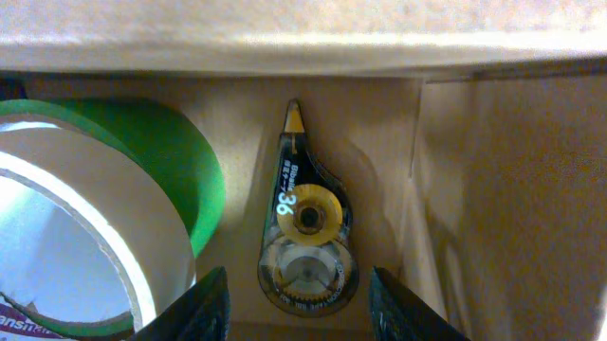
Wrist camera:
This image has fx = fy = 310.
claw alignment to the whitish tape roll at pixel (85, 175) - left by 5.9 cm and up by 3.5 cm
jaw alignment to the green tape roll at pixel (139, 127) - left by 6.1 cm and up by 3.8 cm
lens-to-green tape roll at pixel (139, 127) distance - 11.6 cm
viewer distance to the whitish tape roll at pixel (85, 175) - 8.4 cm
